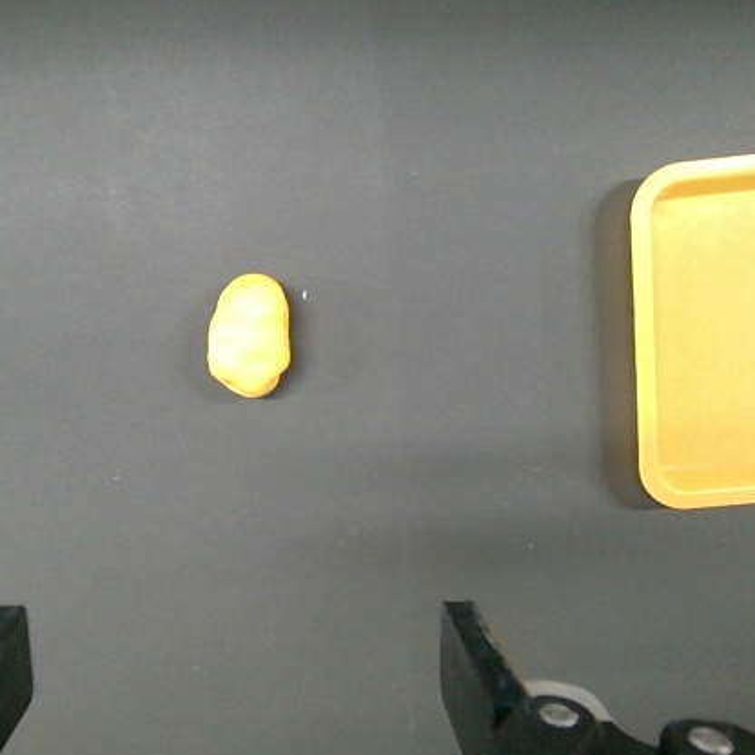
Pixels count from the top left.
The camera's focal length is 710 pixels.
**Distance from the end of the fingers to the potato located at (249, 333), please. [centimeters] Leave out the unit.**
37.6

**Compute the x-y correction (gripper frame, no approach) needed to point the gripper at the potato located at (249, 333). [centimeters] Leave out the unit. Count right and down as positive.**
(-1.4, -6.8)

